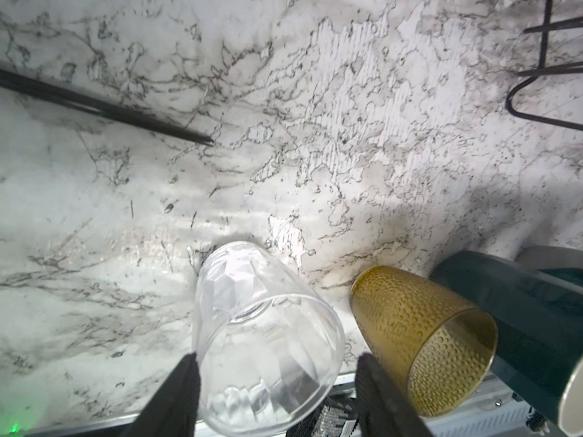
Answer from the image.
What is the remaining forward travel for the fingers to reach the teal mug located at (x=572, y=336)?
Along where the gripper points, the separation between its tips and the teal mug located at (x=572, y=336) is 2.4in.
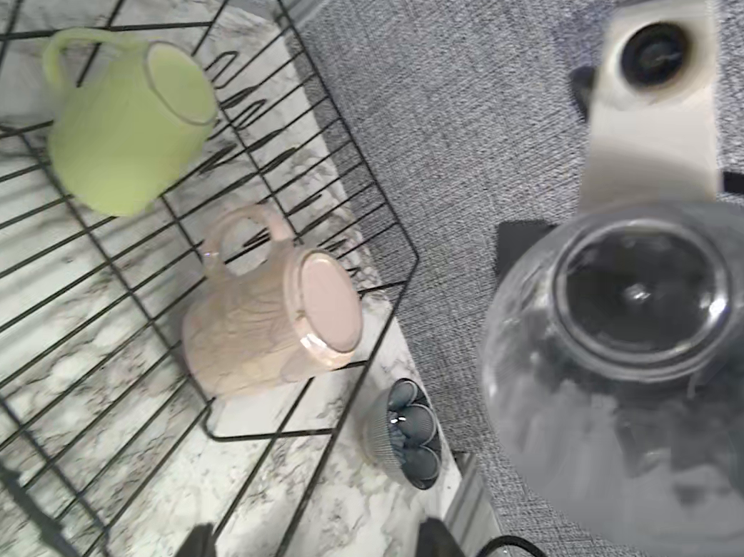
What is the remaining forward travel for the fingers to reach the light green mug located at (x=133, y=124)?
Along where the gripper points, the separation between its tips and the light green mug located at (x=133, y=124) is 9.6in.
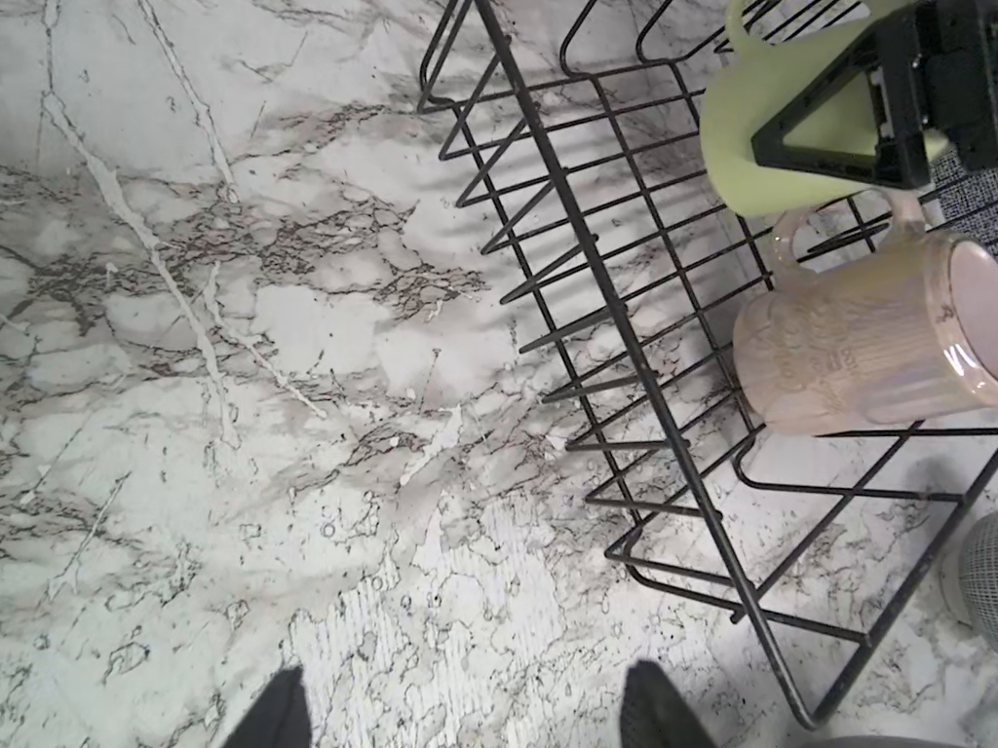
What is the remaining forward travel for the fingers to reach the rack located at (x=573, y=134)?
Along where the gripper points, the separation between its tips and the rack located at (x=573, y=134) is 14.5in.
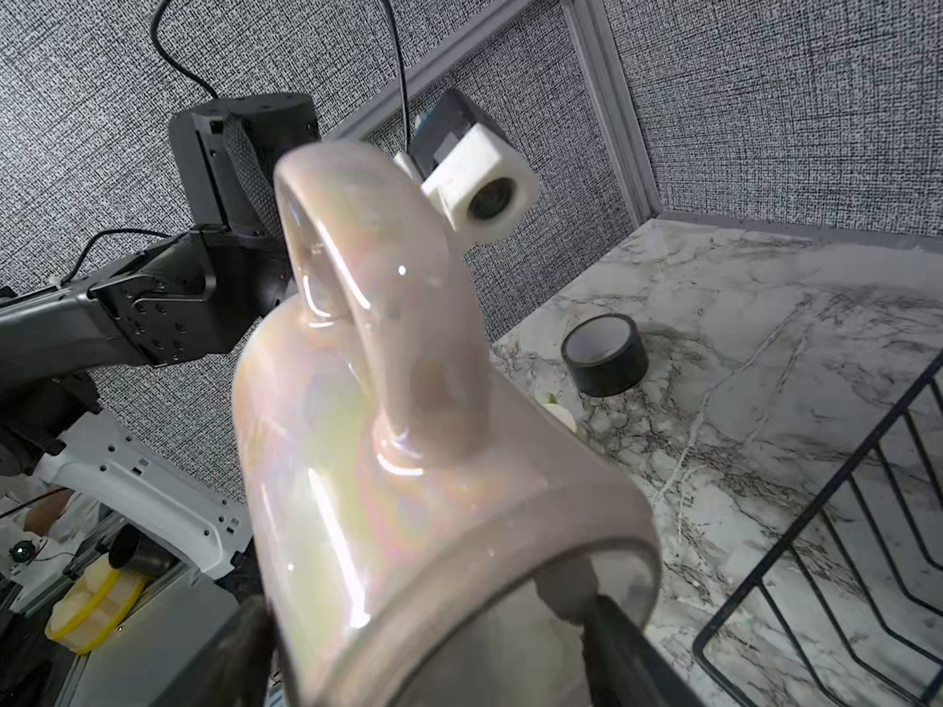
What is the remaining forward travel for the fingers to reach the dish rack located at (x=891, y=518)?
Along where the gripper points, the separation between its tips and the dish rack located at (x=891, y=518) is 6.7in.
